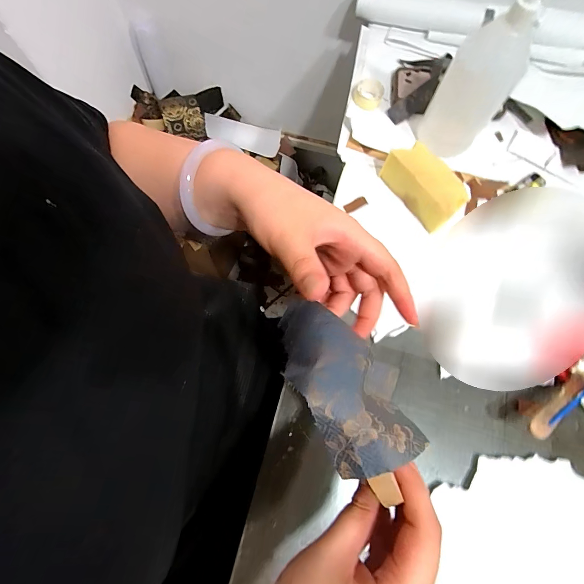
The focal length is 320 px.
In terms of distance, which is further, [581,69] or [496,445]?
[581,69]

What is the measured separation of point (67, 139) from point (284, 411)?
30.2 centimetres

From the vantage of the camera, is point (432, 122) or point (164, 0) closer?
point (432, 122)

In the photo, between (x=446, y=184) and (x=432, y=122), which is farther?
(x=432, y=122)

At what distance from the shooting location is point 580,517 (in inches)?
12.74

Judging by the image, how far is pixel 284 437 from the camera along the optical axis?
34.4cm

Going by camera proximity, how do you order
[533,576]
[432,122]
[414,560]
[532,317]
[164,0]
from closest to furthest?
[414,560] → [533,576] → [532,317] → [432,122] → [164,0]

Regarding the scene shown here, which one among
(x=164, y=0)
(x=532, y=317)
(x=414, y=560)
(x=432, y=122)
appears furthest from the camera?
(x=164, y=0)

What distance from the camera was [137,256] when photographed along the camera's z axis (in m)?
0.228

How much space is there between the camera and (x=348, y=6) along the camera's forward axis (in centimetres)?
53.8

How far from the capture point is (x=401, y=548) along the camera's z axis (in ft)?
0.579

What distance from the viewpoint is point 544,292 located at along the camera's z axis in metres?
0.399

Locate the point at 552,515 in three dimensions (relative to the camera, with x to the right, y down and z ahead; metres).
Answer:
(0.263, 0.225, 0.325)

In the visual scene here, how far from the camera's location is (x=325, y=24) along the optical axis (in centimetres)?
58.5

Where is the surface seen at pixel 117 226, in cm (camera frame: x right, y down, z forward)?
(-11.7, -4.4, 21.6)

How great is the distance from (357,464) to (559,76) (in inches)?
25.06

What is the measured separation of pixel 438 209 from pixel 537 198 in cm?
16.9

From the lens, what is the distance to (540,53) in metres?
0.486

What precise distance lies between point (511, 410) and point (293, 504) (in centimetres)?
25.9

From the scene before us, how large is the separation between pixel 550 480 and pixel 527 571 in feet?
0.290

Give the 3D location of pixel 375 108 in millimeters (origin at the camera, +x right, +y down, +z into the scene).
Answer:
(124, -272, 475)

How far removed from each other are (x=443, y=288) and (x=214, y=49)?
0.630m

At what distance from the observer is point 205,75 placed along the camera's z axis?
720mm
